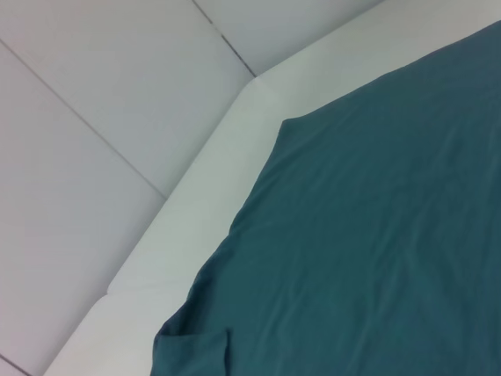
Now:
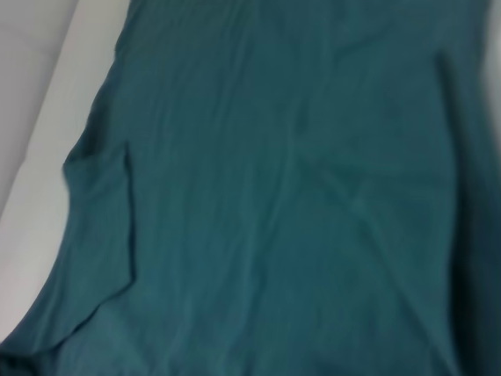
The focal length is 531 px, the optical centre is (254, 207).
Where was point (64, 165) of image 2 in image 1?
[157, 336]
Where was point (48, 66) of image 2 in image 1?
[154, 206]
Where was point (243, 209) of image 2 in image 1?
out of view
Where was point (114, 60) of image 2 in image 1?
[229, 233]
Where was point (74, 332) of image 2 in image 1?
out of view
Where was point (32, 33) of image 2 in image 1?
[149, 174]
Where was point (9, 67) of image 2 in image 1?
[119, 200]
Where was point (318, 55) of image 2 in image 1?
[499, 343]
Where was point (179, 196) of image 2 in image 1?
out of view
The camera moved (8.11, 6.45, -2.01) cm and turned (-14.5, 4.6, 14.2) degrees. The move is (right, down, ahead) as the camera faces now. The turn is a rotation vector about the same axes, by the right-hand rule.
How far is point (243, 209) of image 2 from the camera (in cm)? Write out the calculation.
Same point in image 1: out of view, so can't triangulate
Depth ≈ 35.3 cm
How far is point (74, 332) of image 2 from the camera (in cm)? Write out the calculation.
Same point in image 1: out of view, so can't triangulate
Depth ≈ 47.1 cm
